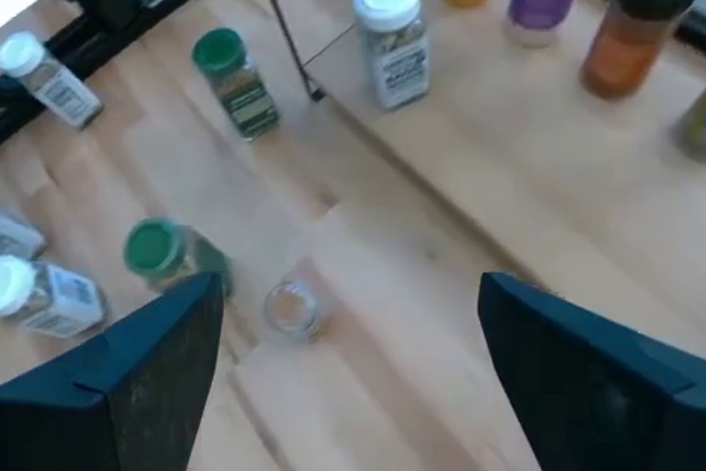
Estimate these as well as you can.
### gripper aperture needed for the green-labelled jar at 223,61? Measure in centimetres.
Looks like 4.0cm.

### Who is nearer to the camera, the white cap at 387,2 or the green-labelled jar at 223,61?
The white cap is closer.

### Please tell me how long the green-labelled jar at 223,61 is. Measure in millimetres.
Probably 109mm.

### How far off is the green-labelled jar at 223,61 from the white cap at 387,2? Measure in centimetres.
That's roughly 14.4cm.

